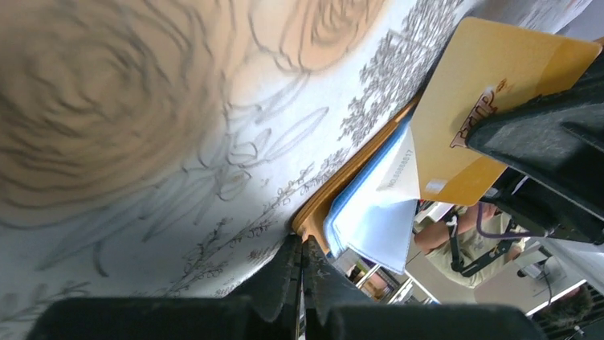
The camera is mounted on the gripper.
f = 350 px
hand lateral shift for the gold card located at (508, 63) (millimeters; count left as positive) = -74
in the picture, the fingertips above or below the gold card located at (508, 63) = below
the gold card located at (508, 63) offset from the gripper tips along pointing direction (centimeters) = 3.3
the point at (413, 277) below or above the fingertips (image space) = below
